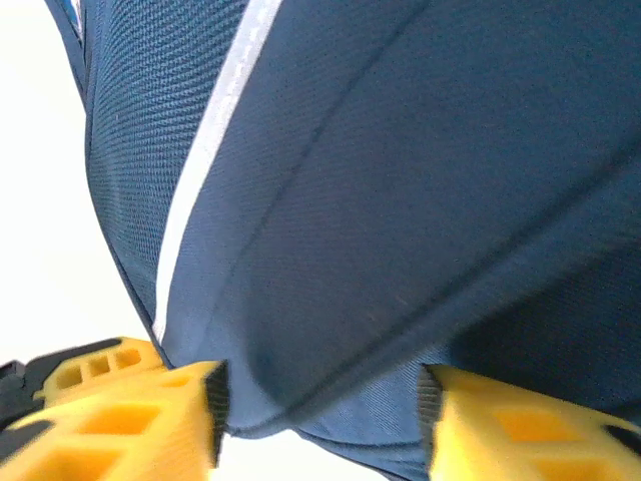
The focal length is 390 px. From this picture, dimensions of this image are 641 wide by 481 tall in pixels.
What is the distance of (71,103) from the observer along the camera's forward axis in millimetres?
424

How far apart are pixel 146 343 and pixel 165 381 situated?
130 millimetres

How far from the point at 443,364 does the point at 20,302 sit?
0.706 meters

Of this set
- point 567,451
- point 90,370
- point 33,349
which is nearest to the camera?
point 567,451

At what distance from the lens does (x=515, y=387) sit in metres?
0.076

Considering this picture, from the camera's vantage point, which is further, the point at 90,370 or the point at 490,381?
the point at 90,370

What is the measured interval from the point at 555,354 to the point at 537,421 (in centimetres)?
1.5

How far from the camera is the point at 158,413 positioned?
0.070 metres

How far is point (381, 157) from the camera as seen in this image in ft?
0.233

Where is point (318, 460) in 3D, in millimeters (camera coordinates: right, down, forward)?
(0, 159, 283)

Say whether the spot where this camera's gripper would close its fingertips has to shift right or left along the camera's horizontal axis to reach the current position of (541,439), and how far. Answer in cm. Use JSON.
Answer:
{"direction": "right", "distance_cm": 3.6}

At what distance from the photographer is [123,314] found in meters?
0.451

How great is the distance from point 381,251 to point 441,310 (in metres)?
0.016

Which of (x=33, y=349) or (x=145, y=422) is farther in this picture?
(x=33, y=349)

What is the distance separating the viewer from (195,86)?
0.310 ft

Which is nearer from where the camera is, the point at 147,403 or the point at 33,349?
the point at 147,403

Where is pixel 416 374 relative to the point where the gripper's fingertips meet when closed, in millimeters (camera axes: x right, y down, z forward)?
(24, 1, 7)

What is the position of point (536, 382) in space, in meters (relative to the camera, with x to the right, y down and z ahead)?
(0.045, 0.029, 0.081)

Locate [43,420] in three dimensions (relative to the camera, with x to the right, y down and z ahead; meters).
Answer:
(-0.045, 0.030, 0.064)

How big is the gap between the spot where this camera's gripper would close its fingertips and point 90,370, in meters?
0.139

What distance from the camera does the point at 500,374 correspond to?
8.5 centimetres

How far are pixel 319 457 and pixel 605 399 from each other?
24.8 centimetres

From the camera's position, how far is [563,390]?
7.8cm

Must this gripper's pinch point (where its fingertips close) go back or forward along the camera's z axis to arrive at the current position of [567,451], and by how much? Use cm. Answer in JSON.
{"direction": "back", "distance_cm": 3.6}

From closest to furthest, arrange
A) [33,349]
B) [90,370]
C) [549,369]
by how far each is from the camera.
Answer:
1. [549,369]
2. [90,370]
3. [33,349]

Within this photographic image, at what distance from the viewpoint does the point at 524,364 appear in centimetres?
8.1

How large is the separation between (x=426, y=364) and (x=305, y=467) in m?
0.250
